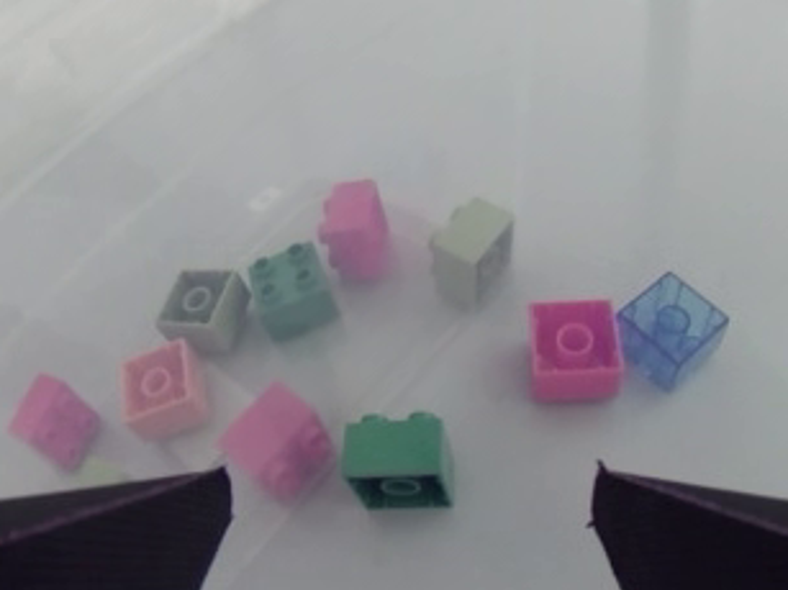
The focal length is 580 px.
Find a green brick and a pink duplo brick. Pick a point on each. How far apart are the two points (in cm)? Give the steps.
Green brick: at (396, 452), depth ≈ 17.6 cm
Pink duplo brick: at (55, 419), depth ≈ 21.2 cm
Offset across the image ≈ 14.6 cm
Depth offset = 21.2 − 17.6 = 3.6 cm
Distance = √(offset across the image² + depth offset²) = √(14.6² + 3.6²) = 15.0 cm
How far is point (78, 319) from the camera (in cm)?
28.7
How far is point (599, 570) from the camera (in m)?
0.171
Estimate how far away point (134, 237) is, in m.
0.320
